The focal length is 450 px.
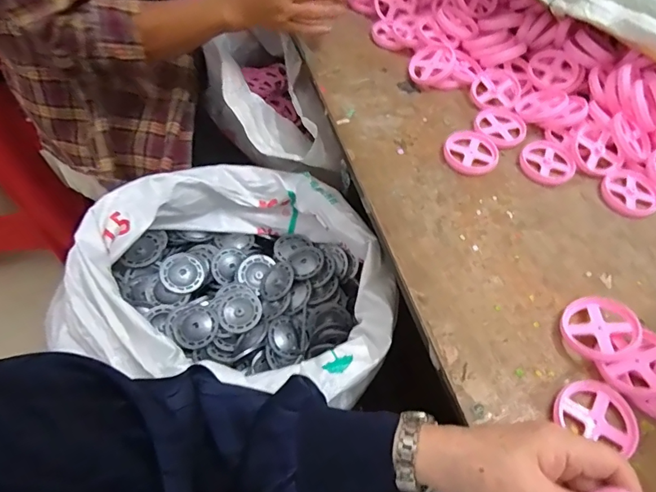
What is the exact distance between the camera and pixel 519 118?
22.19 inches

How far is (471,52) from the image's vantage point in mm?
629

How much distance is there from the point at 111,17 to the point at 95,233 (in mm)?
263

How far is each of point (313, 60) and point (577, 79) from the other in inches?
14.12

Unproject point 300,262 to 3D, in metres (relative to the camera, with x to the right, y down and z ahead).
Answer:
(-0.037, 0.023, 0.651)

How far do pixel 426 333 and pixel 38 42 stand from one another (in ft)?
1.835

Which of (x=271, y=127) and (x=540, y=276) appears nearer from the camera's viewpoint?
(x=540, y=276)

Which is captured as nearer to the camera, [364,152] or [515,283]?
[515,283]

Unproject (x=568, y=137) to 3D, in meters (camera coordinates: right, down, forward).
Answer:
(0.303, -0.136, 0.540)

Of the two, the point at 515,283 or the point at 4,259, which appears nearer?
the point at 515,283

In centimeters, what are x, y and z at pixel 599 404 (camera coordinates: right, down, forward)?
(22.6, 13.2, 35.5)

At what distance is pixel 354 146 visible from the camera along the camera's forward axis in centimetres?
53.4

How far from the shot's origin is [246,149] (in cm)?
82.0

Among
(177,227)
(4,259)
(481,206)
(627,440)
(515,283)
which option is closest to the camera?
(627,440)

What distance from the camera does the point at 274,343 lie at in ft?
1.937

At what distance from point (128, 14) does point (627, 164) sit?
2.094 feet

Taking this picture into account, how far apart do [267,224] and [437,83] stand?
324mm

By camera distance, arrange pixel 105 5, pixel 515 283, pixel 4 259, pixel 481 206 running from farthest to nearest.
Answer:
pixel 4 259, pixel 105 5, pixel 481 206, pixel 515 283

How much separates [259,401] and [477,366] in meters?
0.185

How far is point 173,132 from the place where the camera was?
717mm

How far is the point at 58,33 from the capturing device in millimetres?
559

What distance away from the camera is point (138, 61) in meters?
0.602

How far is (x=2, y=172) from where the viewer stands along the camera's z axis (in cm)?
105.6
